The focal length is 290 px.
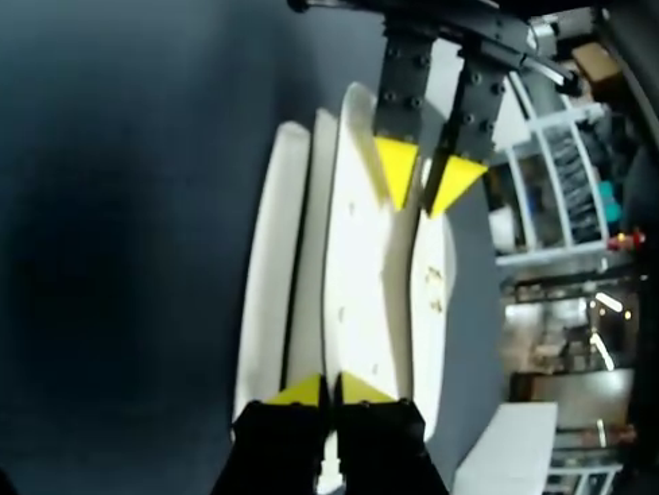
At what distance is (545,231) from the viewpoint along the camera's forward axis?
2179 mm

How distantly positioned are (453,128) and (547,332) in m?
4.30

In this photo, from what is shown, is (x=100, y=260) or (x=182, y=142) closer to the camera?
(x=100, y=260)

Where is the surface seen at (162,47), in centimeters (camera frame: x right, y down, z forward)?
(-10.3, -12.7, 12.4)

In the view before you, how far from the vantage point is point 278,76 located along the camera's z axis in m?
0.19

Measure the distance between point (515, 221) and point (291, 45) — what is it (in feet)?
8.91

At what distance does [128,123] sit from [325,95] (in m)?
0.17

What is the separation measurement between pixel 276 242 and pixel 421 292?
8.7cm

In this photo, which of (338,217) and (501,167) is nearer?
(338,217)

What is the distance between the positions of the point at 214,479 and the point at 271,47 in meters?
0.30

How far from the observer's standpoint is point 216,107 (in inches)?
5.87

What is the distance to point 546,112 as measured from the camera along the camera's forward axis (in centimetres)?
216.1

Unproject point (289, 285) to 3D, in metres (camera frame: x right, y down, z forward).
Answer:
(-0.021, 0.020, 0.148)

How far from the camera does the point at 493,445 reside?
0.34m

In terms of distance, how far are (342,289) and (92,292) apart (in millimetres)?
109

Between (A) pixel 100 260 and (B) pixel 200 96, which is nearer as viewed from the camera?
(A) pixel 100 260

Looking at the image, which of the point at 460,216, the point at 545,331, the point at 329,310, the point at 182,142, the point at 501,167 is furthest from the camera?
the point at 545,331

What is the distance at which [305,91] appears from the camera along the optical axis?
0.682 feet

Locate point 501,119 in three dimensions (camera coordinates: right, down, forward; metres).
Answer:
(0.335, -0.256, 0.447)

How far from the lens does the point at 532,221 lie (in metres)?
2.24

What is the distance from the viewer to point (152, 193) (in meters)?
0.12

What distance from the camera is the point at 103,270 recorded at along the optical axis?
0.313ft

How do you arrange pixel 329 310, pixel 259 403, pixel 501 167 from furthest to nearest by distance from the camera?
pixel 501 167, pixel 329 310, pixel 259 403
